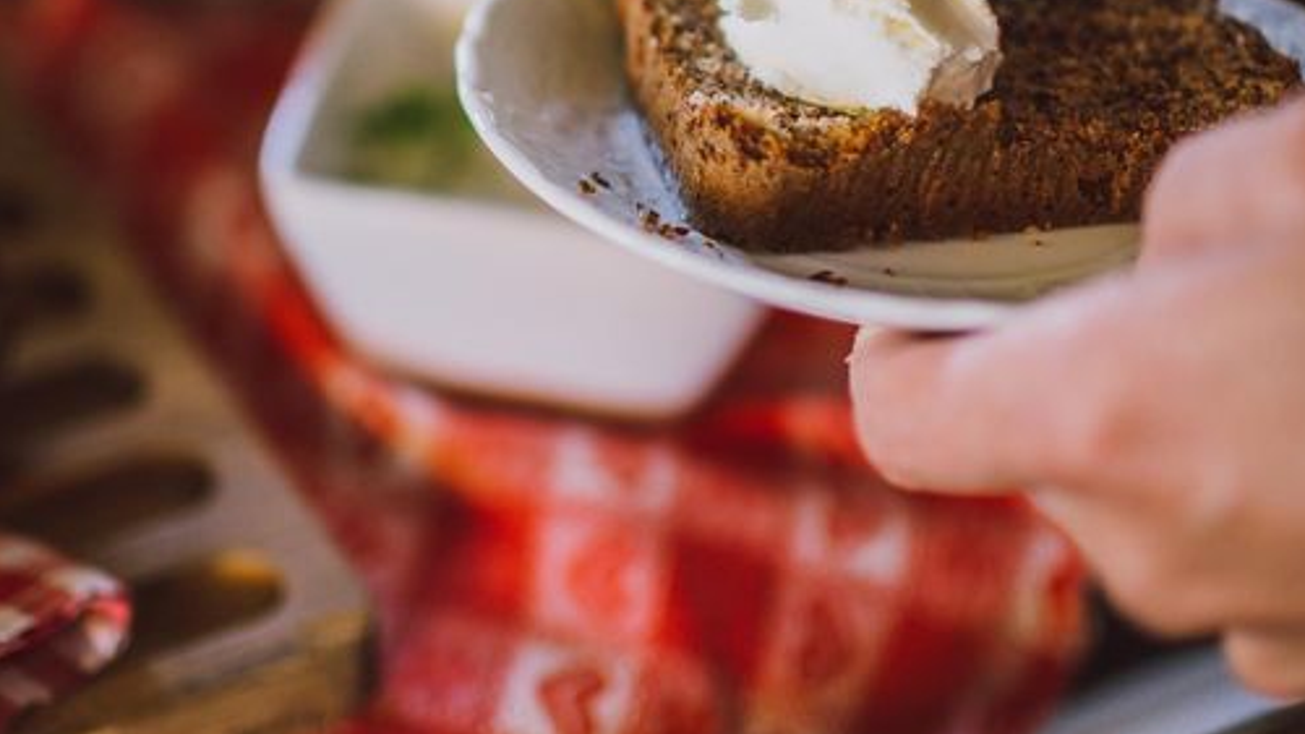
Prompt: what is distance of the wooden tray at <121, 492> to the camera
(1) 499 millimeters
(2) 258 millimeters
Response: 1

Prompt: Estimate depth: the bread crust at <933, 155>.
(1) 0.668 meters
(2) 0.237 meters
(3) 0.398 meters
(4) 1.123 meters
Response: 3

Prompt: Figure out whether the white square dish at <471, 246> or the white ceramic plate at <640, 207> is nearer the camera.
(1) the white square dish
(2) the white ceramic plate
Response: 2

